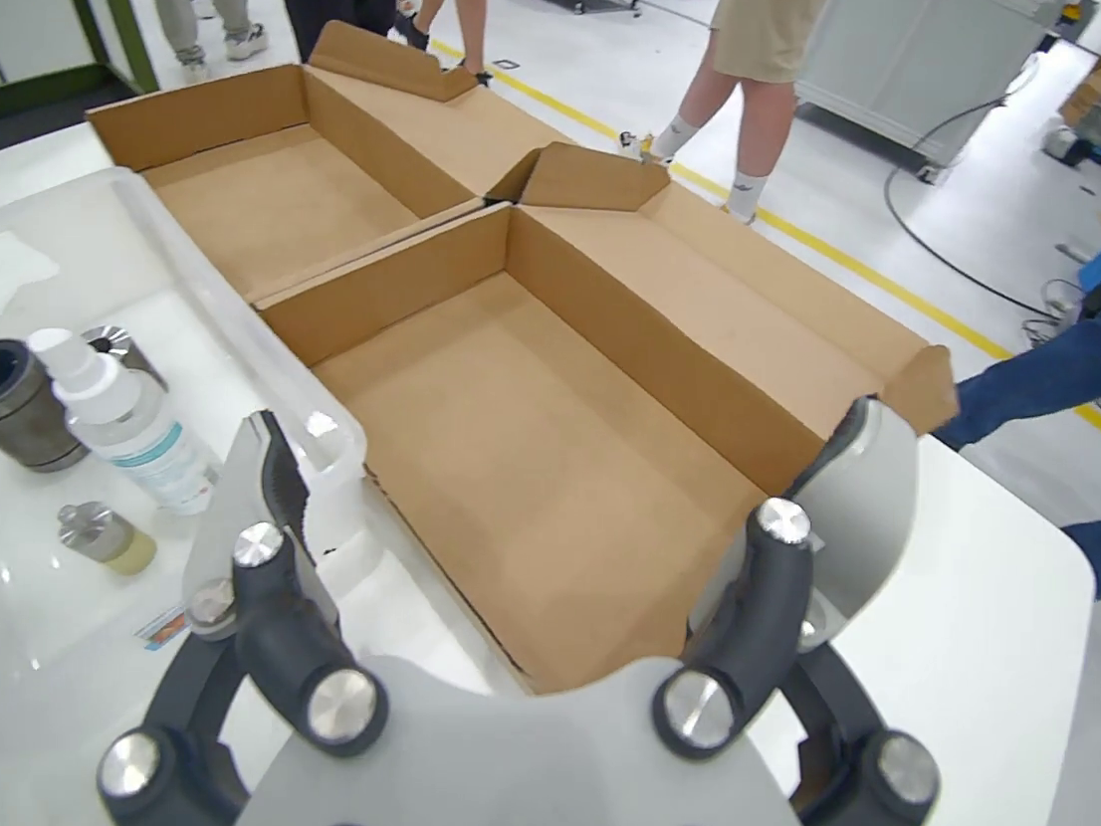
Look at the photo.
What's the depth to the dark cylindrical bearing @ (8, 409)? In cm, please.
24.3 centimetres

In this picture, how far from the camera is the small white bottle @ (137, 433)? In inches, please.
8.6 inches

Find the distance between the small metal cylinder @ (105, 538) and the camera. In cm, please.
23.4 centimetres

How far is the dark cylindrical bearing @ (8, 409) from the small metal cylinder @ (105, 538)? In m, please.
0.095 metres

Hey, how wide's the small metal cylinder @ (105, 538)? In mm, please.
26 millimetres

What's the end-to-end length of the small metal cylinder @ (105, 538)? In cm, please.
5.5 centimetres

